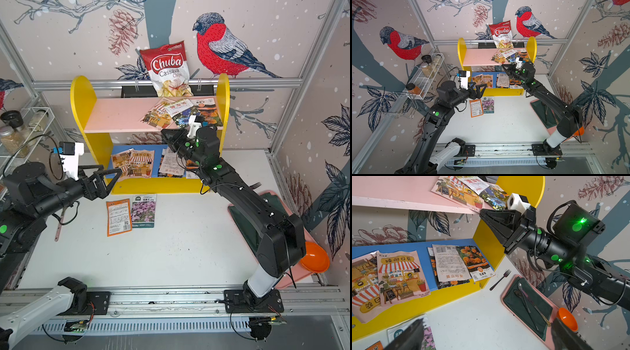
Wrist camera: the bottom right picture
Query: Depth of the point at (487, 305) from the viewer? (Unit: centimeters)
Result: 62.8 cm.
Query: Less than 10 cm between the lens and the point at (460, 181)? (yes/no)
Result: No.
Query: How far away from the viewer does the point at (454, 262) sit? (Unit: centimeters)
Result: 49.8 cm.
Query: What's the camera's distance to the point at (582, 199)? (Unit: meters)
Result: 0.643 m.
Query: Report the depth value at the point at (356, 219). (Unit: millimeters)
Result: 452 mm.
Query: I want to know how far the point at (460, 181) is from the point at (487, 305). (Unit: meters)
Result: 0.493 m.
